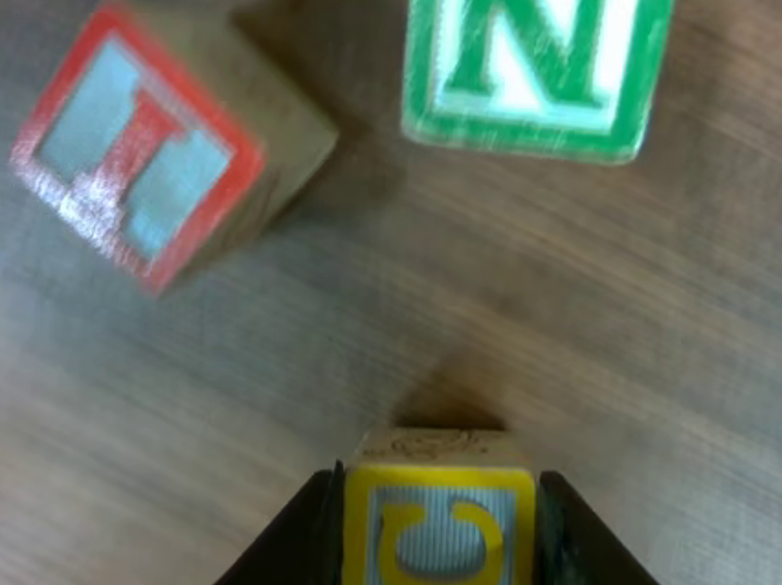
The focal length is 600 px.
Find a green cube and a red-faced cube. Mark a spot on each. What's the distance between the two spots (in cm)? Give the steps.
Green cube: pixel (538, 26), depth ~ 6.8 cm
Red-faced cube: pixel (175, 140), depth ~ 8.1 cm
Offset across the image ~ 4.8 cm
Depth offset = 8.1 - 6.8 = 1.3 cm
Total distance = sqrt(offset across the image**2 + depth offset**2) = sqrt(4.8**2 + 1.3**2) = 5.0 cm
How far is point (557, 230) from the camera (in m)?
0.106
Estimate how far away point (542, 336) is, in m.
0.113
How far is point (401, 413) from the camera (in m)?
0.124
